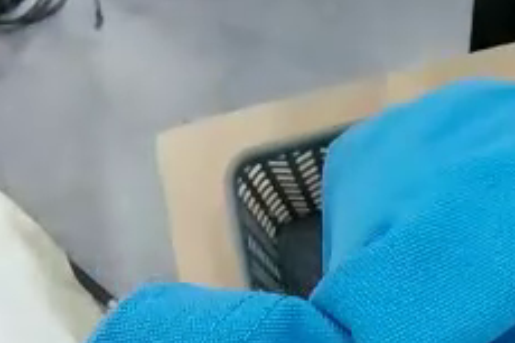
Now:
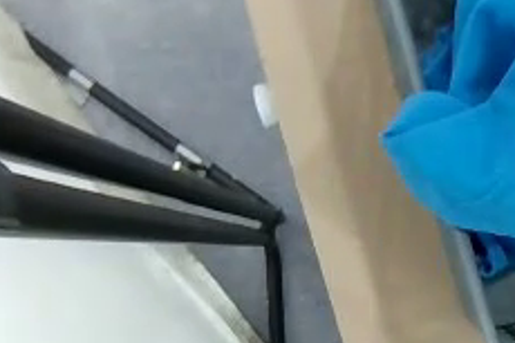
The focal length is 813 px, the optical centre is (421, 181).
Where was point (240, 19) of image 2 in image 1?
hidden
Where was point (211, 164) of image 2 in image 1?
out of view
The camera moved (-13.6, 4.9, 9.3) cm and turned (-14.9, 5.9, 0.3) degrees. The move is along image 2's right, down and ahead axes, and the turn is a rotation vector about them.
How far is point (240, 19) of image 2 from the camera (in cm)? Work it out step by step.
In image 1: hidden, so can't triangulate
Depth ≈ 138.8 cm
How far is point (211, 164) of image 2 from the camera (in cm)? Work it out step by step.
In image 1: out of view, so can't triangulate
Depth ≈ 134.8 cm
